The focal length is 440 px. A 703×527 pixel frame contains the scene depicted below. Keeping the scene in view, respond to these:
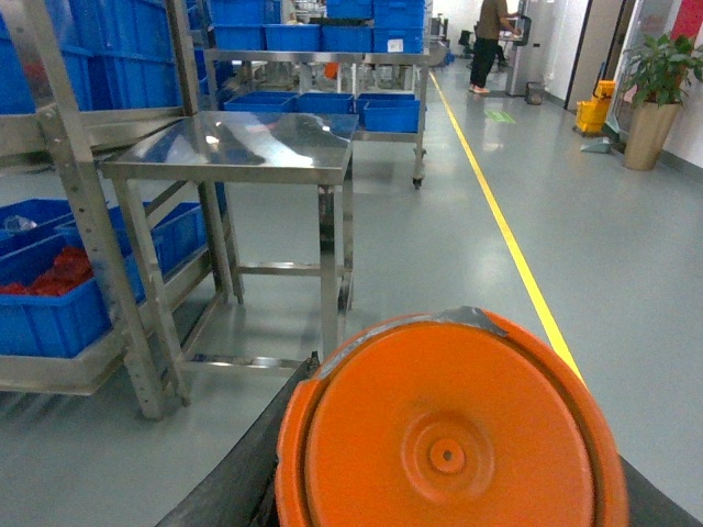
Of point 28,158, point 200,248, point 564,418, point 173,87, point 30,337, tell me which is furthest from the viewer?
point 200,248

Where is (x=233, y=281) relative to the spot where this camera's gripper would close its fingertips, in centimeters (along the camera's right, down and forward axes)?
(-52.4, 1.0, 170.3)

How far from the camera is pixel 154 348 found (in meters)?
1.405

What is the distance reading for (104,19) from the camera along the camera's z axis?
110.3 cm

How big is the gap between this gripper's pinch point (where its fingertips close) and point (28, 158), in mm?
1027

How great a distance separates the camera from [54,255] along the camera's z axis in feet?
4.530

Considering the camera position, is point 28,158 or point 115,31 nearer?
point 28,158

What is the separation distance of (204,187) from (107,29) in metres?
0.561

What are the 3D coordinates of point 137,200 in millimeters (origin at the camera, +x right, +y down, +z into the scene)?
(-523, -174, 1038)

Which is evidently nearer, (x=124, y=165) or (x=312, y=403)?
(x=312, y=403)

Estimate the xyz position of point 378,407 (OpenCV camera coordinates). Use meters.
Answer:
(0.003, 0.021, 0.068)

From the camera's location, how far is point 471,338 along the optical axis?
6.8 cm

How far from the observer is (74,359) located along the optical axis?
1.033 meters

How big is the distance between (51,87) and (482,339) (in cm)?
103.4

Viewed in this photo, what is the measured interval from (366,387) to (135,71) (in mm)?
1460

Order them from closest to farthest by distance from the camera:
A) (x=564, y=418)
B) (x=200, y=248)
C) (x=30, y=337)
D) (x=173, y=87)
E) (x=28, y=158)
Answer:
(x=564, y=418), (x=28, y=158), (x=30, y=337), (x=173, y=87), (x=200, y=248)

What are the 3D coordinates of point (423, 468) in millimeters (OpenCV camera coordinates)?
(10, 29, 67)

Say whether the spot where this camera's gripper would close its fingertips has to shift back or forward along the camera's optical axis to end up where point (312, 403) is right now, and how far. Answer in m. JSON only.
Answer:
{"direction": "back", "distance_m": 0.028}

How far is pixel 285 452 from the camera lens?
6.7 cm

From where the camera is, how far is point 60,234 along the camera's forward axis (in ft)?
4.645

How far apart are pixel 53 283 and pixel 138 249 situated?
366mm

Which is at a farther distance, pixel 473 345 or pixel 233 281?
pixel 233 281

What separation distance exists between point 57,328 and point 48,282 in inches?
12.08

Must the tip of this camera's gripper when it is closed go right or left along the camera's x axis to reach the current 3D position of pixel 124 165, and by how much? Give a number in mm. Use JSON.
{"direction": "left", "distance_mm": 526}

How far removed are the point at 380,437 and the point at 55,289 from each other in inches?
55.94

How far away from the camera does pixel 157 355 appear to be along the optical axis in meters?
1.435

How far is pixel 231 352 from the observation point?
161.1cm
